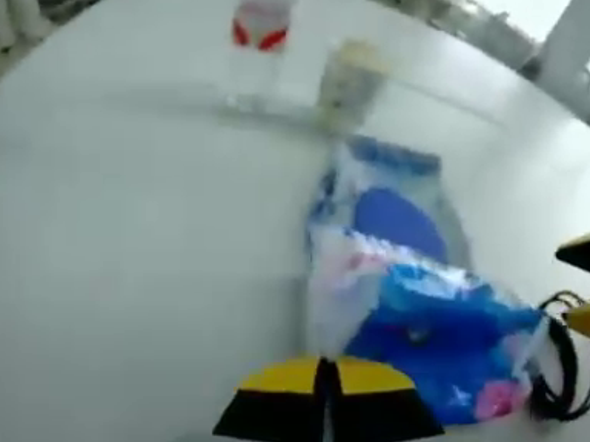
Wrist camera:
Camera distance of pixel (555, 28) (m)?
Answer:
about 1.867 metres
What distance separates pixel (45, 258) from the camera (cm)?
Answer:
about 15.2 centimetres
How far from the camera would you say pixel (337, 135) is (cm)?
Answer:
about 29.1 centimetres
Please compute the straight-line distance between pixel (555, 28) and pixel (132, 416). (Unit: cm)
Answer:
about 353.3 centimetres
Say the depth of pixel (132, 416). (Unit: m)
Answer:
about 0.122 metres
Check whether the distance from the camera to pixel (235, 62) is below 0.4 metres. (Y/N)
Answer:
Y
